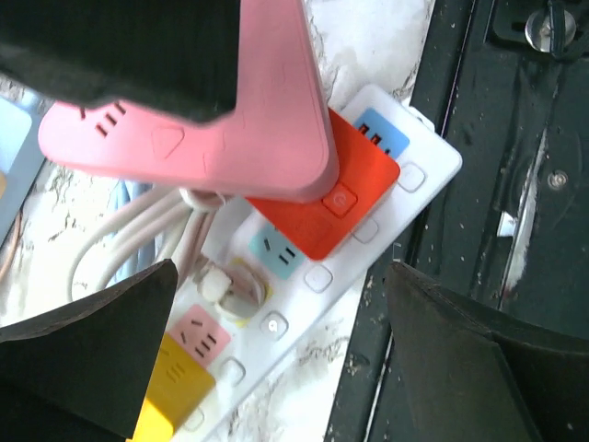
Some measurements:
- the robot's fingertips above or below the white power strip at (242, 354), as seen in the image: above
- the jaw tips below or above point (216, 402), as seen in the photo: above
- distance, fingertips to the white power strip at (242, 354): 11 cm
